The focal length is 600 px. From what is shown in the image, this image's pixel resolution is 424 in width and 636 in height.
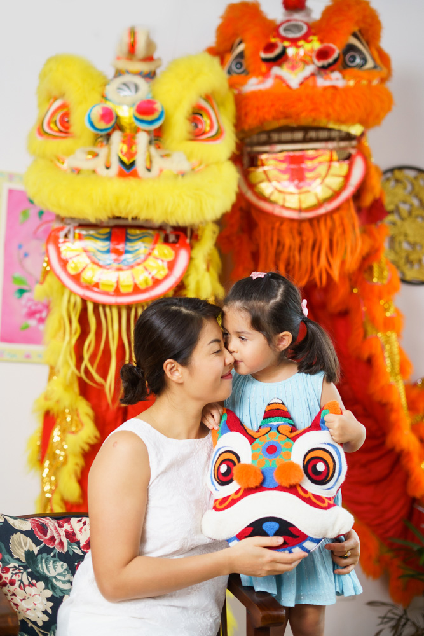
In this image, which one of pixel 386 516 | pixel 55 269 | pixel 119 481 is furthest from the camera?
pixel 386 516

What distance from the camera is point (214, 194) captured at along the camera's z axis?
68.5 inches

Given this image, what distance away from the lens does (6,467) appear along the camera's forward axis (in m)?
2.10

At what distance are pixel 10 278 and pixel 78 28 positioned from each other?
97 cm

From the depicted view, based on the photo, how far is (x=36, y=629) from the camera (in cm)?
122

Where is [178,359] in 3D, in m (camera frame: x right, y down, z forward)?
(-0.06, 0.08, 1.16)

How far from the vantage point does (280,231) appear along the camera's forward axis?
204 centimetres

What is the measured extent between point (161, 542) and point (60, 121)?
1.30m

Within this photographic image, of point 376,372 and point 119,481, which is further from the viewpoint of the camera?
point 376,372

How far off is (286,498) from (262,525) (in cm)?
6

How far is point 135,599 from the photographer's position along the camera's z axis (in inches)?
42.4

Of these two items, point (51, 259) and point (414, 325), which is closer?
point (51, 259)

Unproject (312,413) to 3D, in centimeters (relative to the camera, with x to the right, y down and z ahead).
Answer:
(21, 20, 125)

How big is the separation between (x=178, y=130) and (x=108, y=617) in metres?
1.33

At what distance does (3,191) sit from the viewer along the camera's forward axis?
7.07 ft

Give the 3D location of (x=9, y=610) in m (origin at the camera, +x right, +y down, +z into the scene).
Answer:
(-0.33, 0.47, 0.96)

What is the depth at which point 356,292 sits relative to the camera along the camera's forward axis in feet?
6.98

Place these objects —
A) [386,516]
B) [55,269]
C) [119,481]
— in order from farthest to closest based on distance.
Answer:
1. [386,516]
2. [55,269]
3. [119,481]

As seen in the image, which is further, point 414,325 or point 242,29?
point 414,325

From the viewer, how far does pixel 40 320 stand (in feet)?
7.12

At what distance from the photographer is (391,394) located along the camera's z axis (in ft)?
6.82

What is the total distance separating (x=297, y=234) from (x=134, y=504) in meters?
1.24

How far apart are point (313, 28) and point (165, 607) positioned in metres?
1.83
